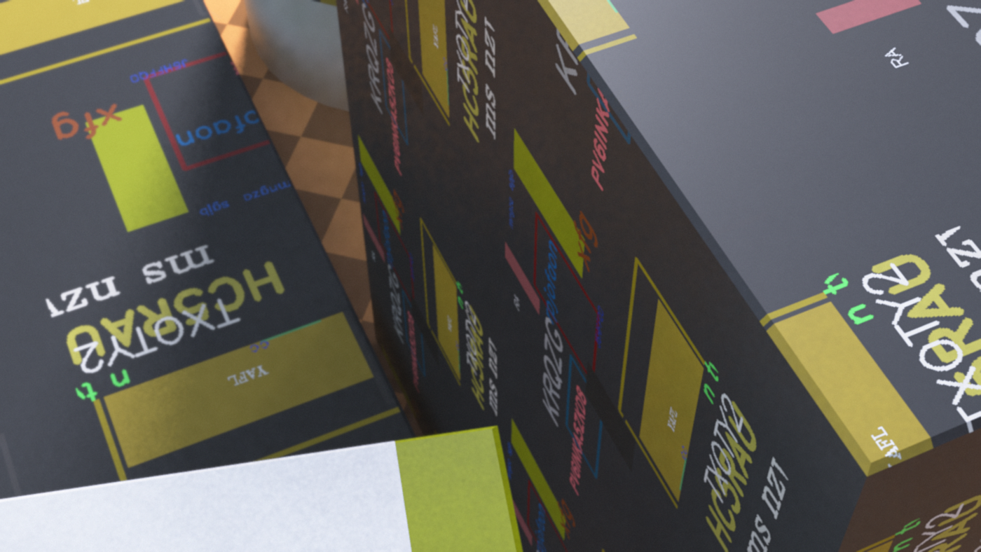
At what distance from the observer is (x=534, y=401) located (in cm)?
25.2

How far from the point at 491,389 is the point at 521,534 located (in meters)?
0.04

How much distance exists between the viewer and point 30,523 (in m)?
0.17

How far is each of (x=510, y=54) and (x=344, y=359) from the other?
0.517 feet

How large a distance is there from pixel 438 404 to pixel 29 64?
0.16m

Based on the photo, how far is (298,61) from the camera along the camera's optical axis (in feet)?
1.39

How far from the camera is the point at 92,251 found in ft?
1.20

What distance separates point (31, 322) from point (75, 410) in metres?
0.03

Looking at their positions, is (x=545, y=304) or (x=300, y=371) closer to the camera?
(x=545, y=304)

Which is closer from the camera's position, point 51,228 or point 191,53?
point 51,228

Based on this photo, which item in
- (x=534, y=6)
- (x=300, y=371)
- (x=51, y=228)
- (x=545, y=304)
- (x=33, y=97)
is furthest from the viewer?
(x=33, y=97)

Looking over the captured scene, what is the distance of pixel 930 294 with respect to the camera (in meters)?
0.16

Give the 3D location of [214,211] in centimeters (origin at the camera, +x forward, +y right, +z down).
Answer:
(37.4, -6.9, -1.6)

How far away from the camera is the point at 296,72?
0.43m

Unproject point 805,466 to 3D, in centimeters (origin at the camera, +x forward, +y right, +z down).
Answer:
(15.7, 3.3, 2.0)

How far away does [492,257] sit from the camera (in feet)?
0.81

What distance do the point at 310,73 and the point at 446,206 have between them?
0.566 ft

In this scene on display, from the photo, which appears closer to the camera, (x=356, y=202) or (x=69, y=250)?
(x=69, y=250)

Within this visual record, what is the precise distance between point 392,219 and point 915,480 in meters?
0.18

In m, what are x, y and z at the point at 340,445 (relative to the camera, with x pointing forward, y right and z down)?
(0.333, -0.033, 0.037)

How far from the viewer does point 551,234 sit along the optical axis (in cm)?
21.2

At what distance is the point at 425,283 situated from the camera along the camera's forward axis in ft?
0.99

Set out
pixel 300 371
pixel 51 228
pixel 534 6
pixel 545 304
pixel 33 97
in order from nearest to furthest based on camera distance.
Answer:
pixel 534 6
pixel 545 304
pixel 300 371
pixel 51 228
pixel 33 97
